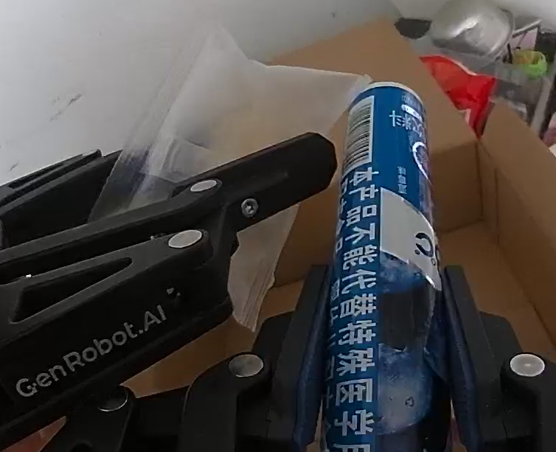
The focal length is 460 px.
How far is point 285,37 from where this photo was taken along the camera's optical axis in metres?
0.60

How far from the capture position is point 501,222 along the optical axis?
294mm

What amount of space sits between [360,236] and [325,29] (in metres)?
0.62

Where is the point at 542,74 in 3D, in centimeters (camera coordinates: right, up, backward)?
(26.7, 15.3, -38.7)

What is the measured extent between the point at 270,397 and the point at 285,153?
71mm

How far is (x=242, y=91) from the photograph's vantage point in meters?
0.15

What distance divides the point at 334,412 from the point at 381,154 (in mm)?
66

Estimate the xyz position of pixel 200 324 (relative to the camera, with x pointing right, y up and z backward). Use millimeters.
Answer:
(-16, -19, -87)

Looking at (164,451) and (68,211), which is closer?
(164,451)

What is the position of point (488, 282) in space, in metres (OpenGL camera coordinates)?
(0.150, -0.045, -0.303)

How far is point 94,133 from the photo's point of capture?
0.45 meters

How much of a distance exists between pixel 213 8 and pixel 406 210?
0.49 meters

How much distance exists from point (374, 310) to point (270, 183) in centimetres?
4.5

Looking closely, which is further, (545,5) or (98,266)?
(545,5)

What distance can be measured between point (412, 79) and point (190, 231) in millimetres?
327

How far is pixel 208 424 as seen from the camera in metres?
0.07

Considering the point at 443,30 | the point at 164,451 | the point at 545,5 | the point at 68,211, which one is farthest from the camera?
the point at 443,30

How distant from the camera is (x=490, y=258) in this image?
1.040 ft

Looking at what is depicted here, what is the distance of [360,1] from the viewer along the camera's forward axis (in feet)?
2.25

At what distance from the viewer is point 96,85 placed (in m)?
0.44

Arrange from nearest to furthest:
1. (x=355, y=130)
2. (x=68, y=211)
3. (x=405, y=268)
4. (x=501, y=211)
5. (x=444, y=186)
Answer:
(x=405, y=268), (x=355, y=130), (x=68, y=211), (x=501, y=211), (x=444, y=186)

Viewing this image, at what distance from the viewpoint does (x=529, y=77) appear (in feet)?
1.22

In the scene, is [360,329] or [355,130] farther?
[355,130]
